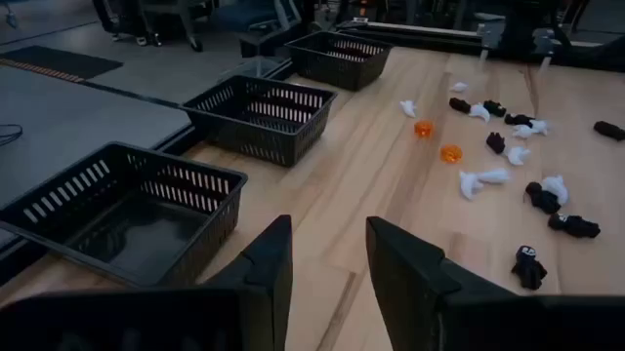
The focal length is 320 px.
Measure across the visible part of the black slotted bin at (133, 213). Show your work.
Actual size ≈ 15.6 cm
Opposite edges: (30, 190), (223, 238)
Apparent size = √((223 − 30)² + (238 − 190)²) = 199 px
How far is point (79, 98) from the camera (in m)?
2.440
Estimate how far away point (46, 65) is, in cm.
301.9
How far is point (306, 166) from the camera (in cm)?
35.5
